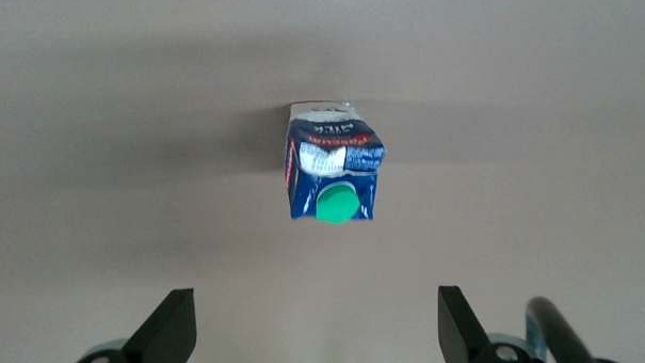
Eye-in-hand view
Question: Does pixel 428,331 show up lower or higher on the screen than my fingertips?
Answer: lower

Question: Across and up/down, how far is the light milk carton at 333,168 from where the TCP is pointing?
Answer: 4 millimeters right and 25 millimeters up

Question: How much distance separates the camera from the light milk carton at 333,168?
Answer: approximately 307 millimeters

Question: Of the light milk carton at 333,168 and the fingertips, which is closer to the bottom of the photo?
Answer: the fingertips

